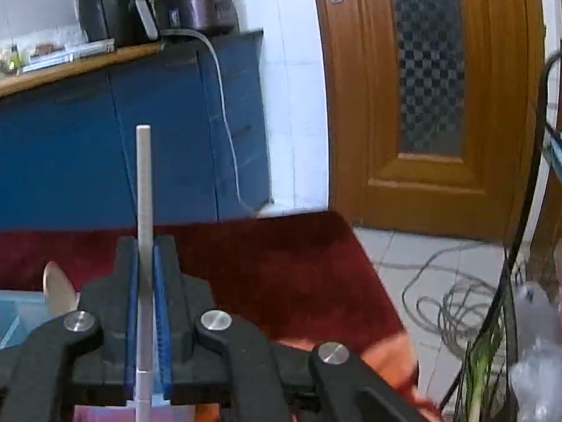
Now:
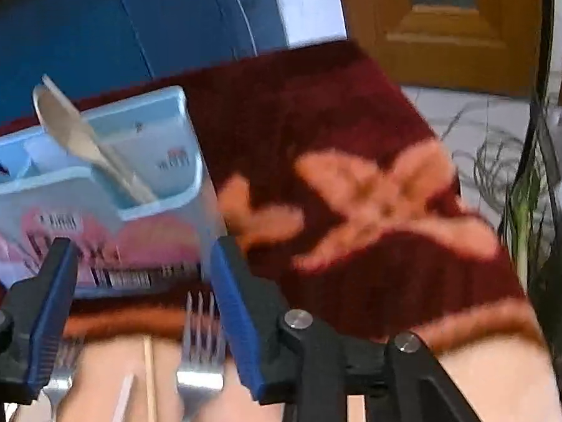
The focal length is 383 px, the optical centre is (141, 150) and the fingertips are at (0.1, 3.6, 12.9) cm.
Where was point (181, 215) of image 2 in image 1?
[158, 410]
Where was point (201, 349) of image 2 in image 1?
out of view
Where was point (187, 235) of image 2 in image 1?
out of view
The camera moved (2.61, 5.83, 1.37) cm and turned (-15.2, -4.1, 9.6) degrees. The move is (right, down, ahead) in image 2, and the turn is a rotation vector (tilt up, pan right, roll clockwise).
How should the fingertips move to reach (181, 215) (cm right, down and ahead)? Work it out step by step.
Same point in image 1: (158, 410)
Lens distortion: too large to triangulate
Estimated depth ~ 20.9 cm
Right of the camera = (x - centre x) * depth / focal length = (181 - 141) * 20.9 / 383 = 2.2 cm
Down from the camera = (y - centre y) * depth / focal length = (215 - 150) * 20.9 / 383 = 3.5 cm
From the fingertips = (right, down, depth) - fingertips = (2.2, 3.5, 20.9) - (0.1, 3.6, 12.9) = (2.1, -0.1, 8.0) cm
Between the fingers? no
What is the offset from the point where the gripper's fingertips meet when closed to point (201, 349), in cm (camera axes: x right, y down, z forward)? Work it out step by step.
Same point in image 1: out of view, so can't triangulate
Estimated depth ~ 19.4 cm
Right of the camera ~ 3.4 cm
Down from the camera ~ 11.2 cm
From the fingertips = (right, down, depth) - fingertips = (3.4, 11.2, 19.4) - (0.1, 3.6, 12.9) = (3.3, 7.6, 6.5) cm
Between the fingers? no
